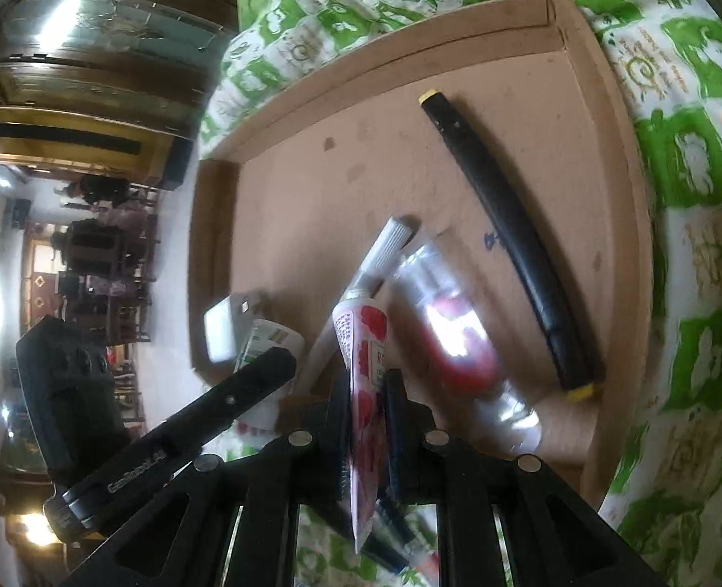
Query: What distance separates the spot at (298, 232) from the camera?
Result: 19.7 cm
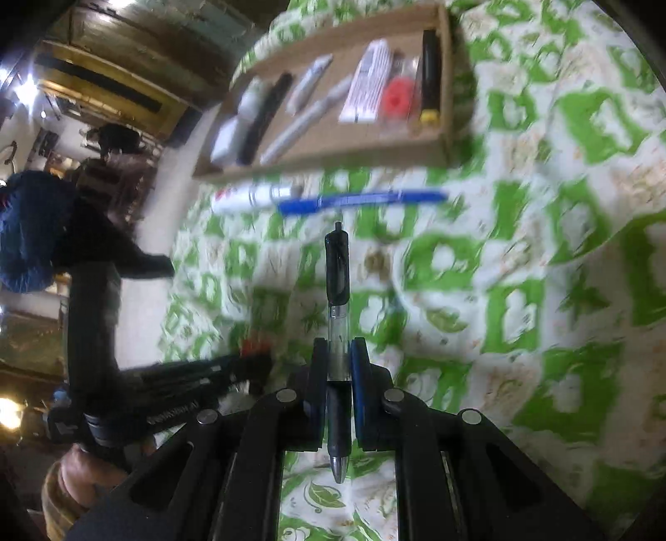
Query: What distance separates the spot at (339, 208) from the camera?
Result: 18.5 cm
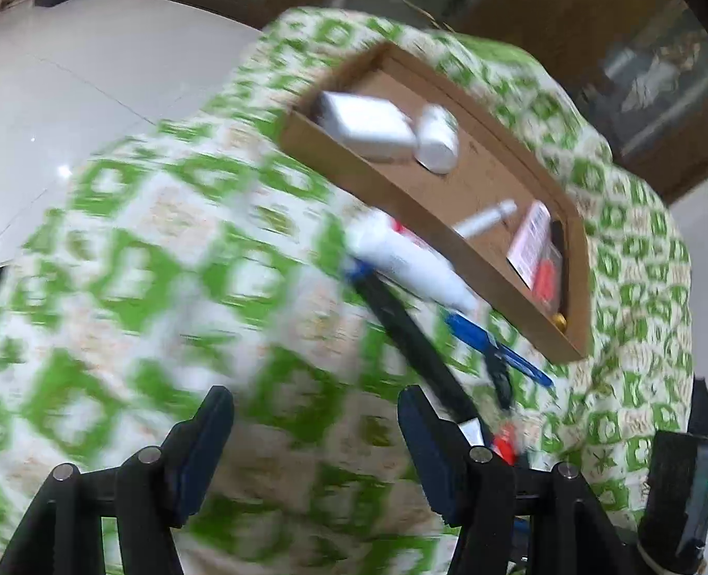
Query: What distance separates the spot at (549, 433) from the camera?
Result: 21.4 cm
